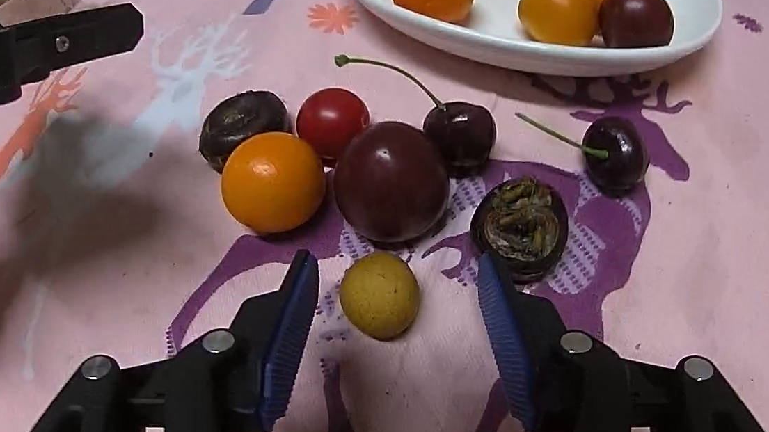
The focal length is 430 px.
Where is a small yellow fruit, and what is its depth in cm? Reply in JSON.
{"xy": [380, 295], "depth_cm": 12.2}
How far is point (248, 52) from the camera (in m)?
0.24
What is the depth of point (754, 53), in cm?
20.5
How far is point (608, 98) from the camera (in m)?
0.20
